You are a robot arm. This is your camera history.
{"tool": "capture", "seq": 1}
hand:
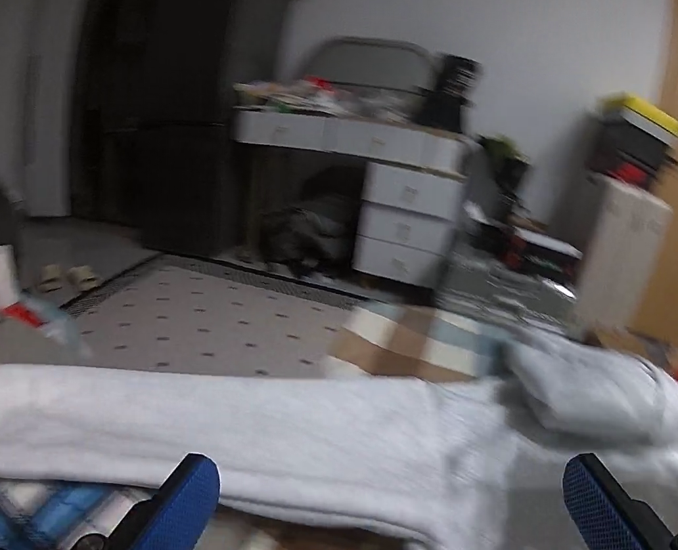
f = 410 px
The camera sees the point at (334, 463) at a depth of 28.0 cm.
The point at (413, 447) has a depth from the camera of 32.8 cm.
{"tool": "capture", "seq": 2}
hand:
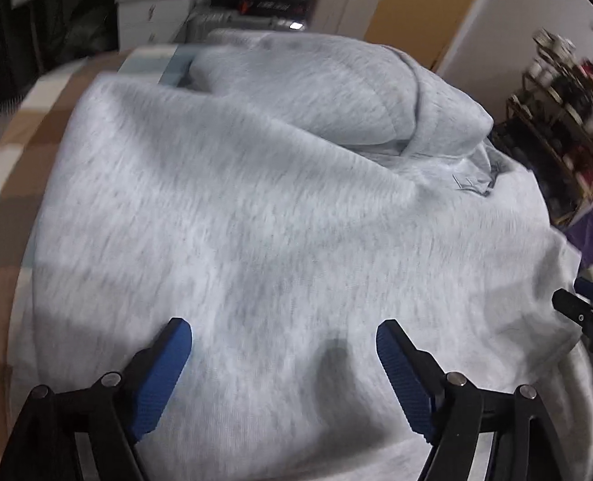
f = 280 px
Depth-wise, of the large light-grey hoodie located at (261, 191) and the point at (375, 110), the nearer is the large light-grey hoodie located at (261, 191).
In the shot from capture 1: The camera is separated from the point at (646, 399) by 33.2 cm.
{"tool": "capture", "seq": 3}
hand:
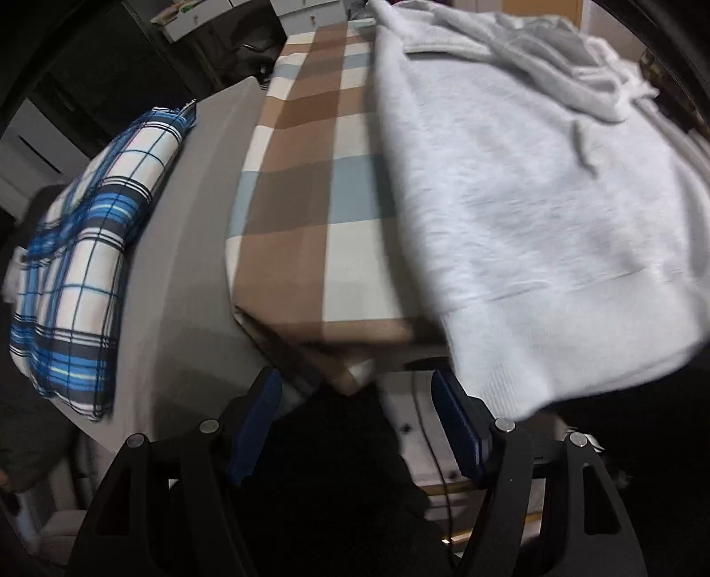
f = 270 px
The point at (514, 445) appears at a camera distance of 6.1 cm.
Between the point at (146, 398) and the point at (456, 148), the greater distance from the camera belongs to the point at (456, 148).
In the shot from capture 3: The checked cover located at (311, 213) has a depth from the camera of 16.4 cm.
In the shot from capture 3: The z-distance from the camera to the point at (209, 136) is 16.9 cm.
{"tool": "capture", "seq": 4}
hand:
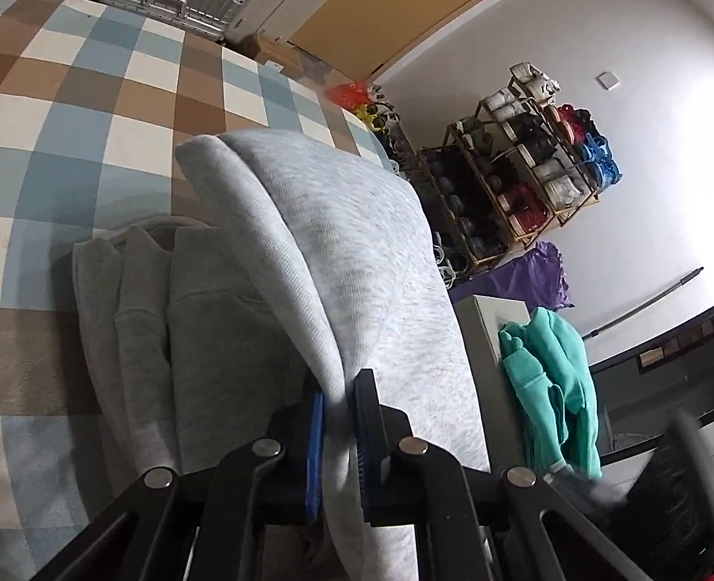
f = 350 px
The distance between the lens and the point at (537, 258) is 133.4 cm.
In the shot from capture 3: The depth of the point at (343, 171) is 17.0 cm.
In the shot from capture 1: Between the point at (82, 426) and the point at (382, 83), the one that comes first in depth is the point at (82, 426).
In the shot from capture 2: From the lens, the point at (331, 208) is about 14.0 cm away.
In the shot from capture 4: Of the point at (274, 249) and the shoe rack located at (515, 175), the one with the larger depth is the shoe rack located at (515, 175).
